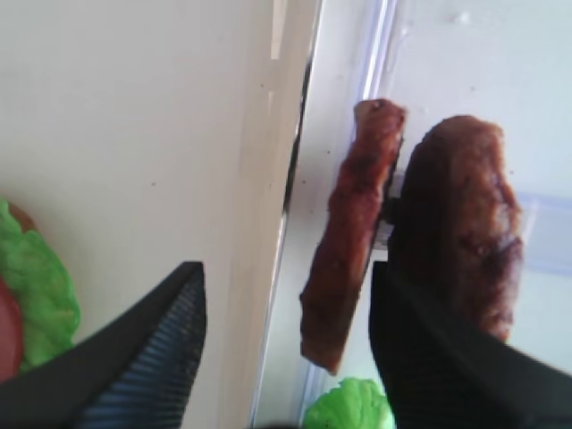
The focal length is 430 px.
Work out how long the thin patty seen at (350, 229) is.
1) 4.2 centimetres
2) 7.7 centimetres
2) 7.7 centimetres
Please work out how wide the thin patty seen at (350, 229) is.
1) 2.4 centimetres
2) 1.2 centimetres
2) 1.2 centimetres
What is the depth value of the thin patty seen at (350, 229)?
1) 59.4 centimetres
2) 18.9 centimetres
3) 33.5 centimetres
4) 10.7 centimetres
4) 10.7 centimetres
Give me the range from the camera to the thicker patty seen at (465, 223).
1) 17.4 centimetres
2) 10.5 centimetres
2) 10.5 centimetres
